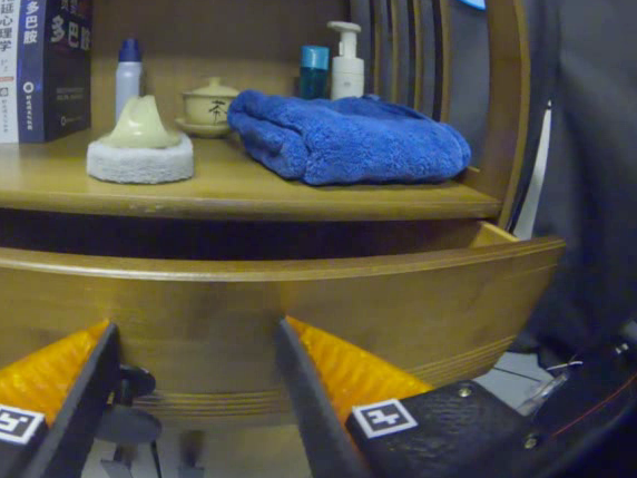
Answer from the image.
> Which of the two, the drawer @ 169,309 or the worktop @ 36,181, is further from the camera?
My answer is the worktop.
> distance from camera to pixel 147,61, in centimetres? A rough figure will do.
The camera is 40 centimetres from pixel 147,61.
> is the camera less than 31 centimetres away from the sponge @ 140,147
Yes
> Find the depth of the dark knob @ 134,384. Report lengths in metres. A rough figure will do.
Around 0.13 metres.
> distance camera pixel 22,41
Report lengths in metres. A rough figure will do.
The depth is 0.22 metres.
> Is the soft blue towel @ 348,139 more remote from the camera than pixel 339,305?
Yes
